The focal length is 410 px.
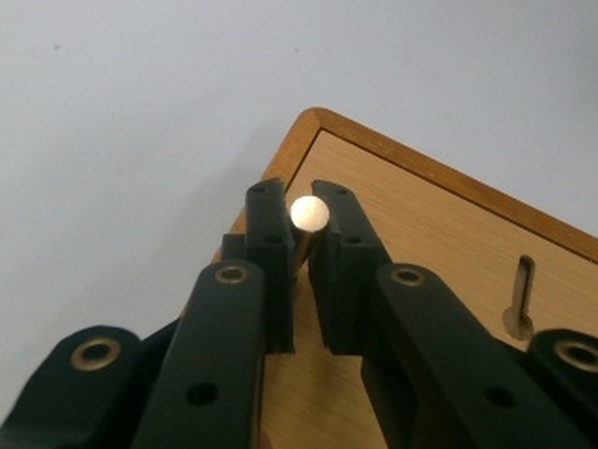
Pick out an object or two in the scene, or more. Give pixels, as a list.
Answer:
- small round metal peg (309, 216)
- board (471, 272)

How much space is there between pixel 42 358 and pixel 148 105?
0.117m

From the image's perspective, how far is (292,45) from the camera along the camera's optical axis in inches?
8.56

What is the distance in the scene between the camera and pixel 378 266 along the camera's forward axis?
0.085 metres

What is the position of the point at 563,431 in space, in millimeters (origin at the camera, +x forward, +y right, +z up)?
(49, 30, -24)

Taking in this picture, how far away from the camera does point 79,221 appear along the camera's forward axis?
15.4 cm

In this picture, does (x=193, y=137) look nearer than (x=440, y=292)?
No

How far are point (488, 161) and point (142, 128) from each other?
0.163 meters

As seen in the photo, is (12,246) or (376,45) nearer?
(12,246)

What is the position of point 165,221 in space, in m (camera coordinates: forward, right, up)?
(0.160, -0.054, 0.001)

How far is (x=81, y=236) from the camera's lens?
0.496 ft

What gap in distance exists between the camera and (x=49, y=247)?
147 mm

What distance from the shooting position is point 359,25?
0.766ft

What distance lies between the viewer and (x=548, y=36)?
25.0 cm

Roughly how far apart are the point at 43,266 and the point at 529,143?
225 millimetres

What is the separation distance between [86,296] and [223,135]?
0.090 m

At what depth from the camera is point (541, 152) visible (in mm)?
206
